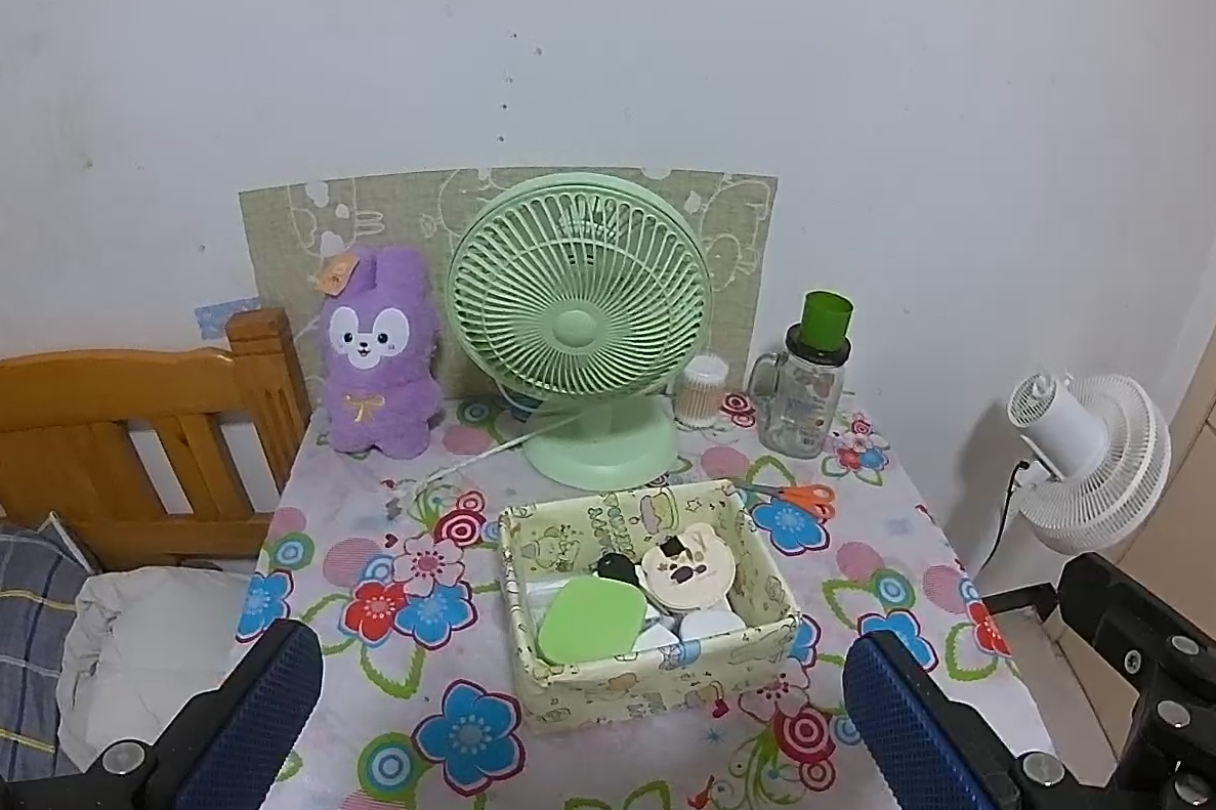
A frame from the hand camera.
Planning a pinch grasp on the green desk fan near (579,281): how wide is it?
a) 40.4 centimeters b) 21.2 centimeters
b
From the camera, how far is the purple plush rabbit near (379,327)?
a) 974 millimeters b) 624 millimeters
b
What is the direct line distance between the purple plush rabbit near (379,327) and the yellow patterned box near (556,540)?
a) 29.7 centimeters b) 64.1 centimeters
a
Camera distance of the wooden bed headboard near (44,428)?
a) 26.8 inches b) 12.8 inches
a
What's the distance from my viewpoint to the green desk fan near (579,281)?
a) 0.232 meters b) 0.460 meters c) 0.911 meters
b
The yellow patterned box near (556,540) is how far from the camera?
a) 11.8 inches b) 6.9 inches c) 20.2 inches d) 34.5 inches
c
